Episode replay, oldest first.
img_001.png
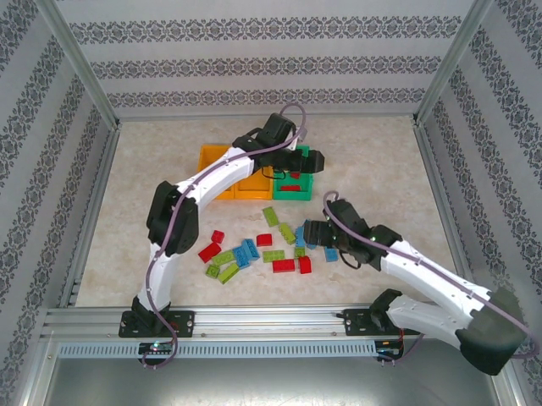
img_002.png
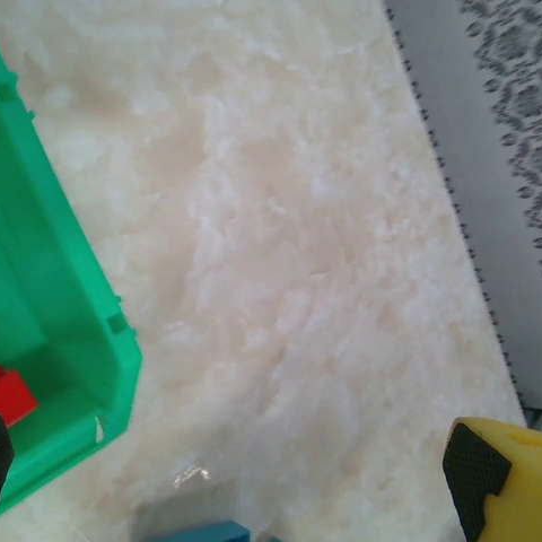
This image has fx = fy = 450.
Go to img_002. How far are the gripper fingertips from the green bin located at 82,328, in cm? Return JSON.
{"value_cm": 10.2}
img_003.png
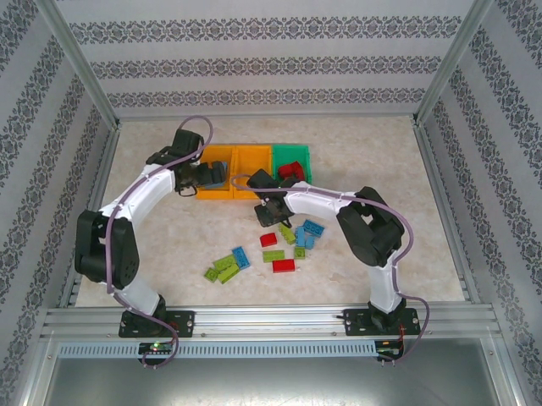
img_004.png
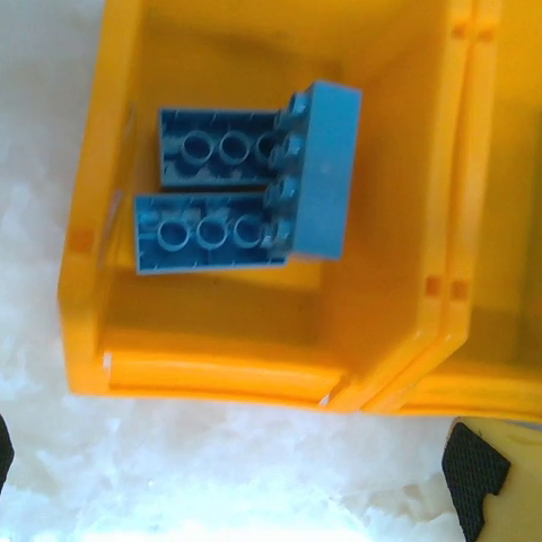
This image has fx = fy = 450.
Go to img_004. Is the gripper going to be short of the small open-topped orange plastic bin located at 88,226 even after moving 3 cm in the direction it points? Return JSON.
{"value": true}
